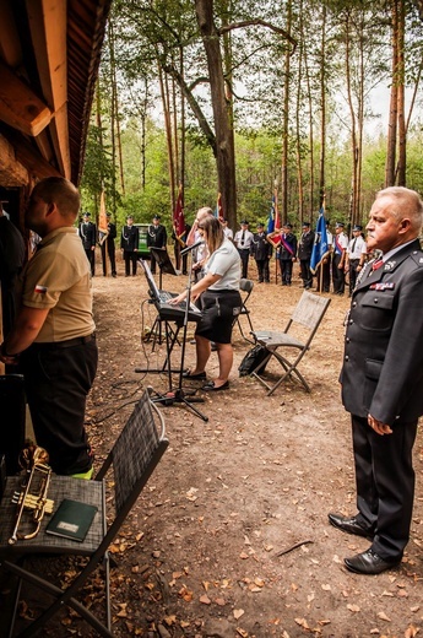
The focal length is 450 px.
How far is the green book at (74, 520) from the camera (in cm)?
190.8
